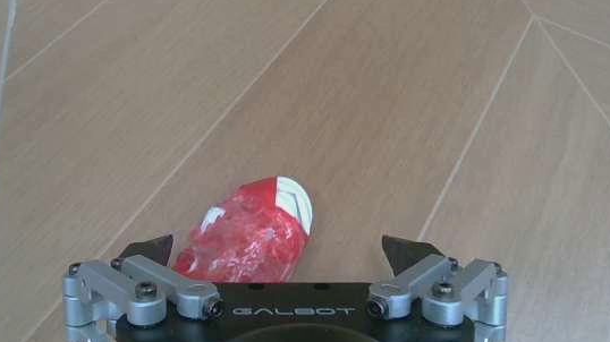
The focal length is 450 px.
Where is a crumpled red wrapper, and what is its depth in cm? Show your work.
Position in the image: (242, 234)
Edge pixels: (193, 229), (311, 229)
Apparent size = 311 − 193 = 118 px
Real size ≈ 6.0 cm
Distance = focal length × real size / apparent size = 450 × 6.0 / 118 = 22.9 cm
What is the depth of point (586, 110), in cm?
29.5
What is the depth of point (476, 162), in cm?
27.4
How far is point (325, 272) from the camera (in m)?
0.238
